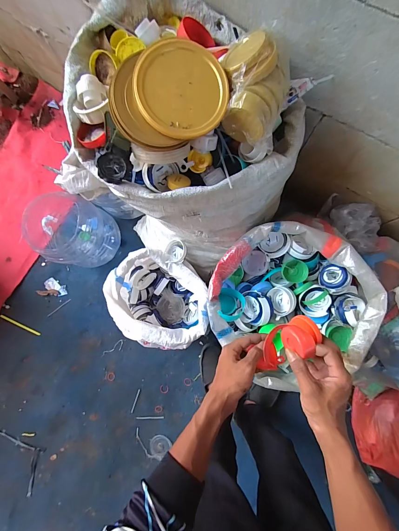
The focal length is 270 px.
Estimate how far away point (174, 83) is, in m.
0.363
